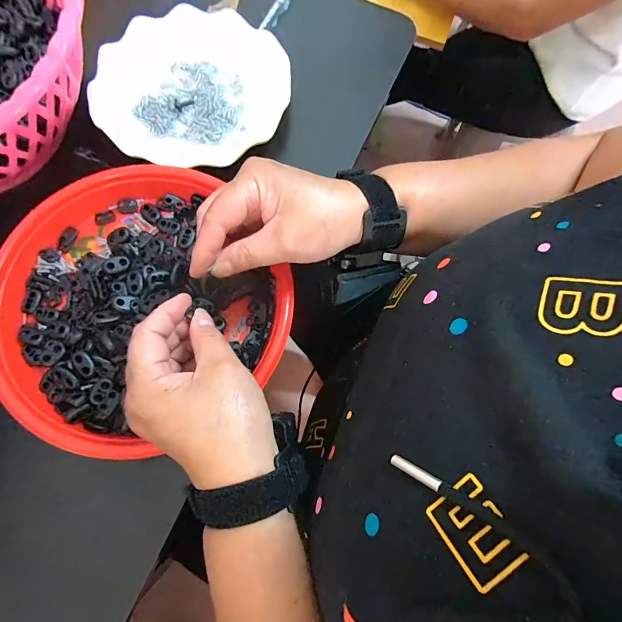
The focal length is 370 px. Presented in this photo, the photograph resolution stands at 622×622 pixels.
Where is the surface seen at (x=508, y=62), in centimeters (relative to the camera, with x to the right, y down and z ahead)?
(40.6, -51.1, 81.1)

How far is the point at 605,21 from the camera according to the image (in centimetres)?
68.7

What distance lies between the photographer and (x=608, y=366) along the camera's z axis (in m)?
0.158

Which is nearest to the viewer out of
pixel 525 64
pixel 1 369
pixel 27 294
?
pixel 1 369

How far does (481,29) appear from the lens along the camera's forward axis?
0.753 m

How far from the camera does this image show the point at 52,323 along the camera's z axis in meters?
0.303

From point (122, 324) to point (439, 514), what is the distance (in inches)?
10.43

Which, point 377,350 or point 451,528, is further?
point 377,350

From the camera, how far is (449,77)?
88.1cm

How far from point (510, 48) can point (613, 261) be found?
0.827 m

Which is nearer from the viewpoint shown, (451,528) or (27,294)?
(451,528)

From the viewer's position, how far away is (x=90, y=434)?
0.881 ft

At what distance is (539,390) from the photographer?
0.165m

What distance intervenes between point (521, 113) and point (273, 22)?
2.398 ft

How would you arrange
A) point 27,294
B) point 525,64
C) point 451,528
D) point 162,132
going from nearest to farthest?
point 451,528, point 27,294, point 162,132, point 525,64

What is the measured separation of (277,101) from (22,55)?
0.213 meters

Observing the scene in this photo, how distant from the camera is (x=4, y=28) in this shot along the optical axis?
0.317 metres

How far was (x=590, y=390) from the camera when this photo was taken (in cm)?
15.8

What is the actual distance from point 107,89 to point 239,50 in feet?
0.446

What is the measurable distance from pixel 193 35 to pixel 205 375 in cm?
37.0

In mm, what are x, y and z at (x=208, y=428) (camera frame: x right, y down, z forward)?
(-55, 64, 194)

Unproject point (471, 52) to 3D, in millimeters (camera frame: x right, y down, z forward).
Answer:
(331, -532, 811)
